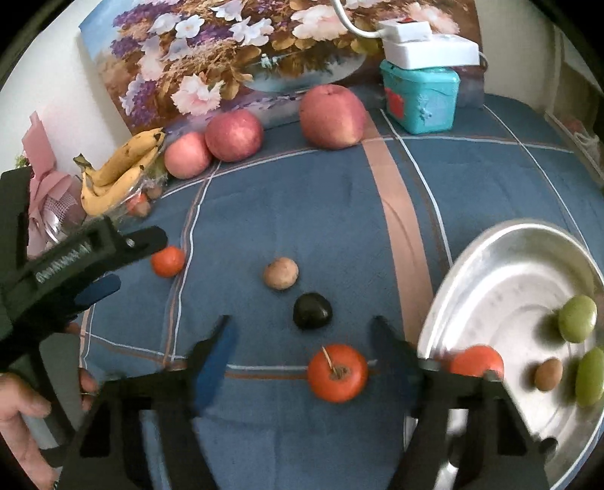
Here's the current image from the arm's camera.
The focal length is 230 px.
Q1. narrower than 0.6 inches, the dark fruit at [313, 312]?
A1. No.

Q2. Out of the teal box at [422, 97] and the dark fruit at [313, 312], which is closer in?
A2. The dark fruit.

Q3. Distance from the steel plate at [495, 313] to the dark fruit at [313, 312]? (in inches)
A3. 5.3 inches.

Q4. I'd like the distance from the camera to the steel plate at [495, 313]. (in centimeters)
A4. 11.9 centimeters.

